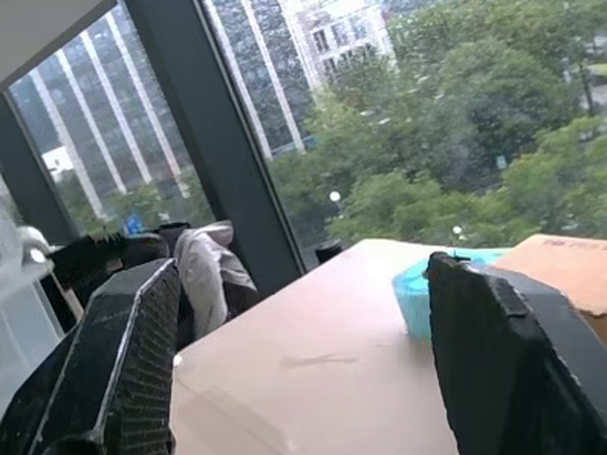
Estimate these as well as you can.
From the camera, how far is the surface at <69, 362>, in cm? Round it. about 7 cm
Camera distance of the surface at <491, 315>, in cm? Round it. about 8 cm
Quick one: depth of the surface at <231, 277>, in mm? about 1052 mm
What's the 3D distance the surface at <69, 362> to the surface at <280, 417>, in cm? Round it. about 52 cm
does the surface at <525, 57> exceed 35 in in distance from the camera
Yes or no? yes
